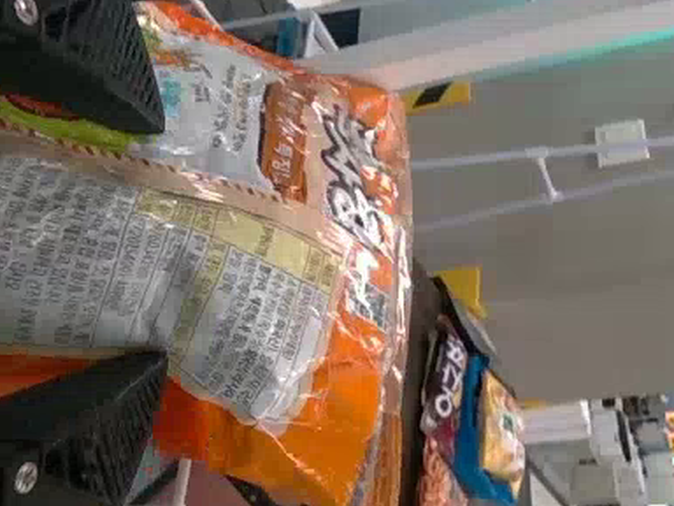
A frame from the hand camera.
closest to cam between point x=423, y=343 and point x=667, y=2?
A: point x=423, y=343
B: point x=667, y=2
B
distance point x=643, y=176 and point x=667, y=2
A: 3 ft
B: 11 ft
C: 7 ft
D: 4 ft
D
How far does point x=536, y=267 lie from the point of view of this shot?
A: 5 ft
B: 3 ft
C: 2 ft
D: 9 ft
A
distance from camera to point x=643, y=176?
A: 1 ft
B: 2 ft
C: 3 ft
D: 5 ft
D
